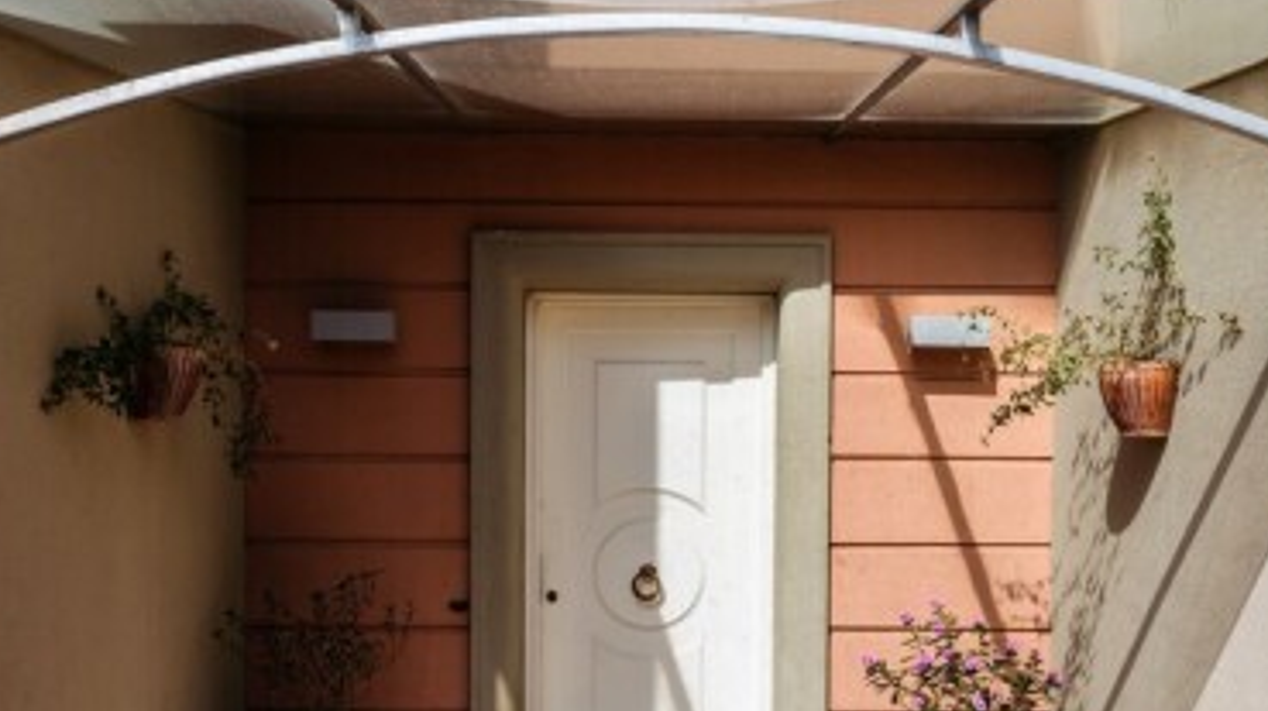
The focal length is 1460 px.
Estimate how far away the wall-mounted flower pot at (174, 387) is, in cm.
396.1
